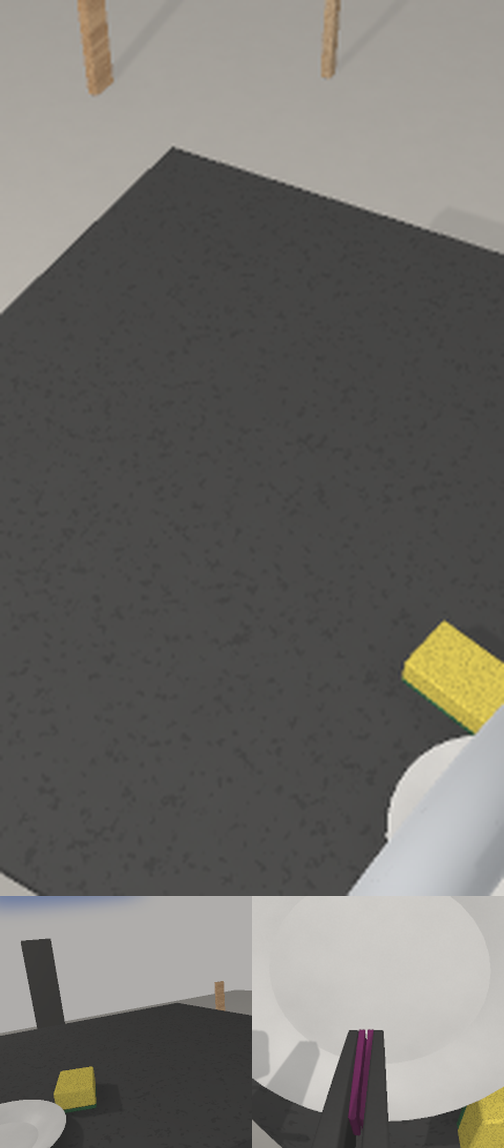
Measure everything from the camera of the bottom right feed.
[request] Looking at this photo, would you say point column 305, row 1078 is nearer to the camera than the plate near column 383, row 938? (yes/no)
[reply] No.
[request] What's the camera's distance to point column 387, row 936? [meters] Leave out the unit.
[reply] 0.128
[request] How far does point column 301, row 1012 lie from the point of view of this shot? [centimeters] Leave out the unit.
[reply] 15.9
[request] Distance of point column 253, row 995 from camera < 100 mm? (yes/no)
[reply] No.
